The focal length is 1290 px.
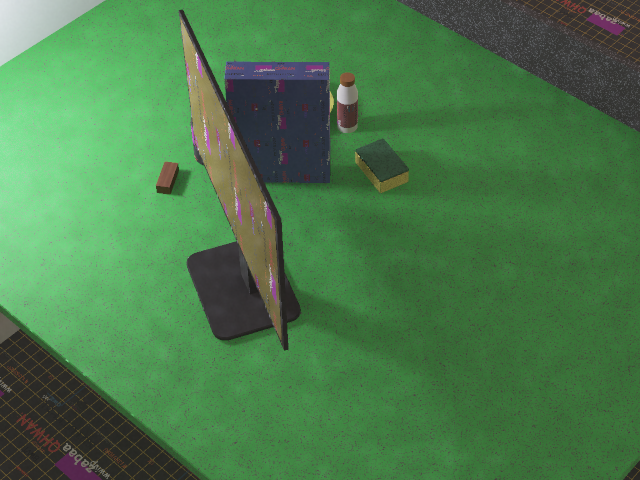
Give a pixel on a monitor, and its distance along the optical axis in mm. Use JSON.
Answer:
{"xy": [245, 214], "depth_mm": 2170}

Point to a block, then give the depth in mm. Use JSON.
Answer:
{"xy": [167, 178], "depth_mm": 2609}

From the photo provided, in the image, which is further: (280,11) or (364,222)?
(280,11)

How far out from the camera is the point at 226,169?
7.315 feet

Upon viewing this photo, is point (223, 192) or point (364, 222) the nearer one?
point (223, 192)

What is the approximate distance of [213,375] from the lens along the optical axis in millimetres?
2314

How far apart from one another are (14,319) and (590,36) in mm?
2420

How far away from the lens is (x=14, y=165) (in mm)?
2670

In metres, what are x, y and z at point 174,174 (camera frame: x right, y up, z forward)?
(-0.295, 0.133, 2.619)

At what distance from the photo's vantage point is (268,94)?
2445mm

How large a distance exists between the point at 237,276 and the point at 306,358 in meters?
0.228

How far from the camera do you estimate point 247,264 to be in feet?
7.527

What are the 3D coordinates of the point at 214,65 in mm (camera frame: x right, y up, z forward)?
(-234, 387, 2867)

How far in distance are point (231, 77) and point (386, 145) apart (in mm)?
388

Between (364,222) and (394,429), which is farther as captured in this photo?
(364,222)

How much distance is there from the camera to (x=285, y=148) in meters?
2.552

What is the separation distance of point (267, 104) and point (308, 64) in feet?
0.359

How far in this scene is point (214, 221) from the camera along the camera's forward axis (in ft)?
8.396

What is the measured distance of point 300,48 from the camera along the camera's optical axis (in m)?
2.901
